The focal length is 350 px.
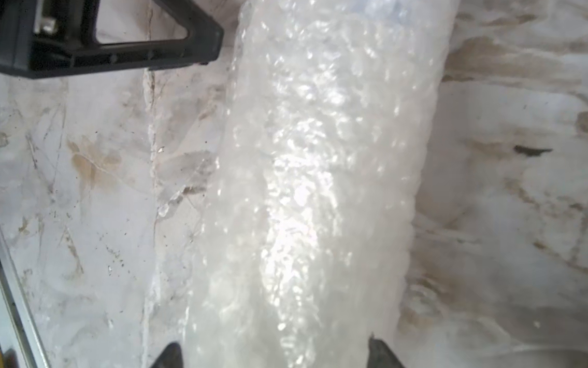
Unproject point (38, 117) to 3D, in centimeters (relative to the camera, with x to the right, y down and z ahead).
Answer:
(-20.7, -5.0, 26.7)

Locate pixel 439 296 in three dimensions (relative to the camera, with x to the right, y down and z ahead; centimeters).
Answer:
(6.2, 4.4, 15.5)

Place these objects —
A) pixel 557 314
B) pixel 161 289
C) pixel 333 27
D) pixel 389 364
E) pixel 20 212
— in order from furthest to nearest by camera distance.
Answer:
pixel 20 212
pixel 161 289
pixel 557 314
pixel 333 27
pixel 389 364

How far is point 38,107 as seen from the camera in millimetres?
269

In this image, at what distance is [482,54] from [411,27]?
56mm

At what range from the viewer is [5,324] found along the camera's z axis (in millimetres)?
260

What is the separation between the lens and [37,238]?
0.838 feet

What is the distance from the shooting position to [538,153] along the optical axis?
0.146m

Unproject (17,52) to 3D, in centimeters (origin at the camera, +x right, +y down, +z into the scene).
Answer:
(-10.1, -4.5, 11.9)

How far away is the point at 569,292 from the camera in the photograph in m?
0.139

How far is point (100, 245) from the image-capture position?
0.230 meters

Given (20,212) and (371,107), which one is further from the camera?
(20,212)

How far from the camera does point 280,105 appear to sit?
12.3 cm

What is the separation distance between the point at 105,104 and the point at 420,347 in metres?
0.238

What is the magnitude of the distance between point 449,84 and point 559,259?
78 millimetres

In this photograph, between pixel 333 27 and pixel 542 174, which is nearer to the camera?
pixel 333 27

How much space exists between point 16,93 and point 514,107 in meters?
0.358

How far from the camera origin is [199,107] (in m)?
0.209

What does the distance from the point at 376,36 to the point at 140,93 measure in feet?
0.567

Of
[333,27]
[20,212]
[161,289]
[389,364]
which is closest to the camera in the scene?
[389,364]

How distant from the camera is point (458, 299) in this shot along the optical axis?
15.2 centimetres

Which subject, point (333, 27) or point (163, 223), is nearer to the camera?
point (333, 27)

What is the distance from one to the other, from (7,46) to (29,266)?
197 millimetres
